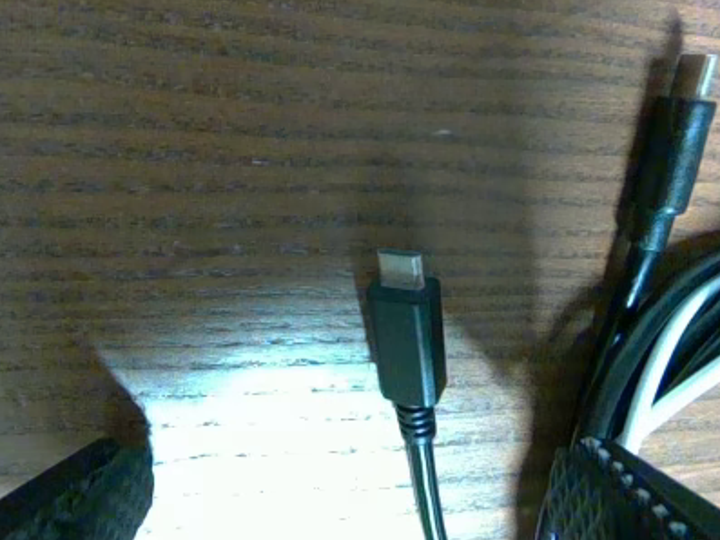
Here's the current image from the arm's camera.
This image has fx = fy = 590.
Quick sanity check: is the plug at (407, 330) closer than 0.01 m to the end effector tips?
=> No.
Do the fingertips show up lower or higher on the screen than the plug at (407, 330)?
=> Lower.
